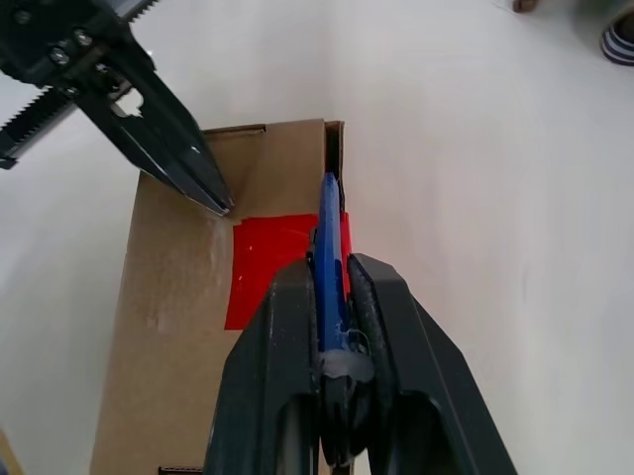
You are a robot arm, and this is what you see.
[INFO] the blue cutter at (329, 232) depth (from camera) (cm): 9
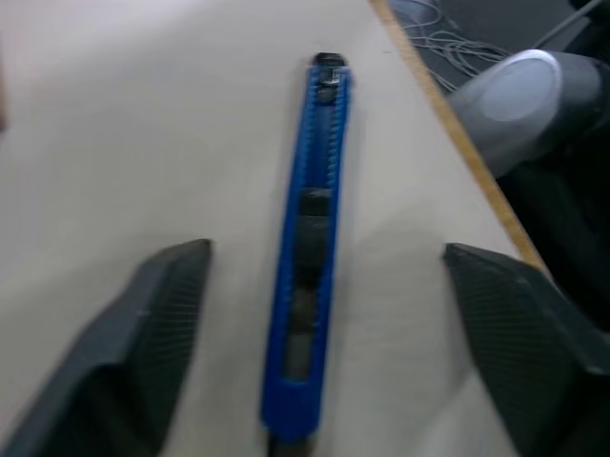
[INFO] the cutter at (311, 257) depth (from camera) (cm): 9
